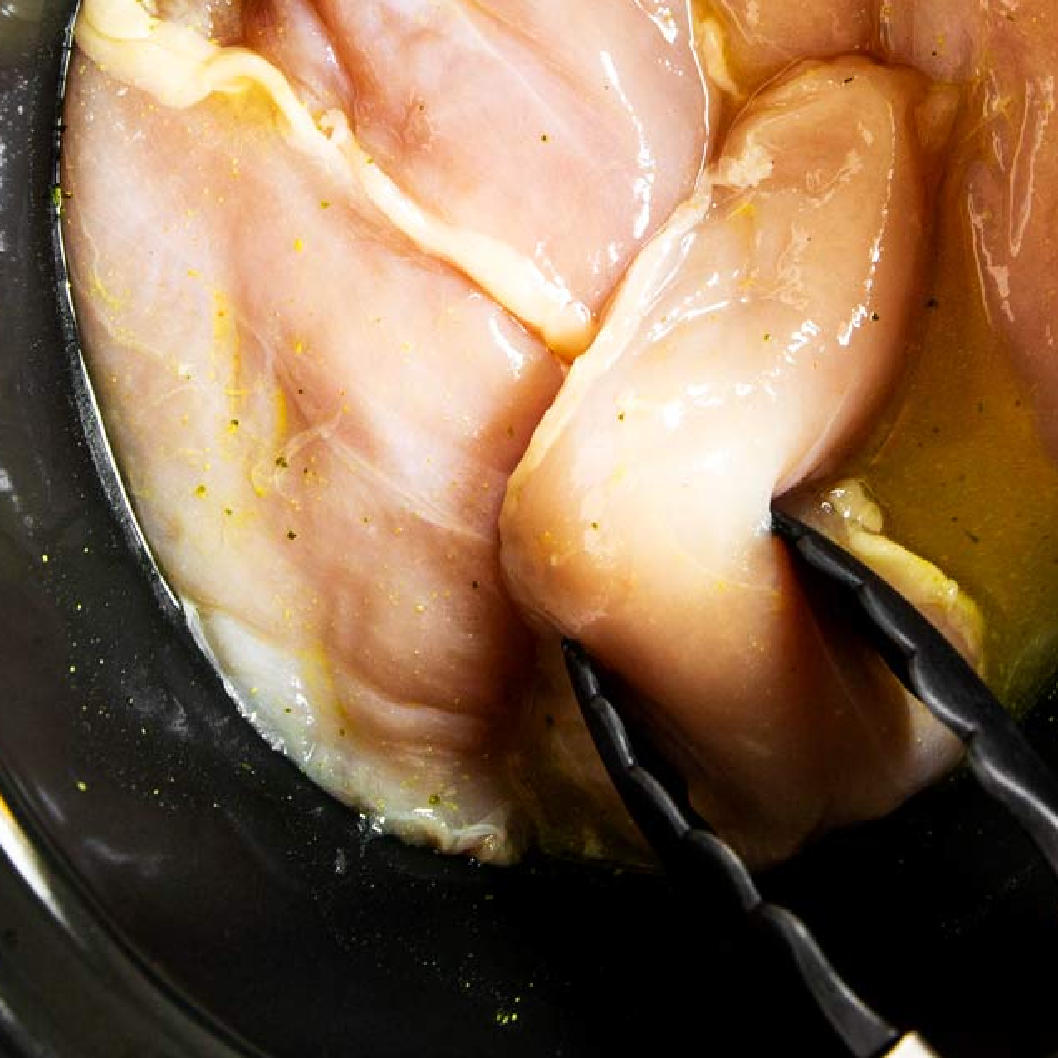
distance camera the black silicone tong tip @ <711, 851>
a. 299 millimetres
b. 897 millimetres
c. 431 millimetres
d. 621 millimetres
c
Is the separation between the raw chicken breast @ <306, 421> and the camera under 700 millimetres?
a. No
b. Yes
b
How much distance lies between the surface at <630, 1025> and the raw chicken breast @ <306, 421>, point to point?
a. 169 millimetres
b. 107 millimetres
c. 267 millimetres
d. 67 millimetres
b
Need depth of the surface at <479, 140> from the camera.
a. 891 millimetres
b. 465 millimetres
b
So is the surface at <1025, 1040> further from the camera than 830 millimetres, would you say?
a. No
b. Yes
a
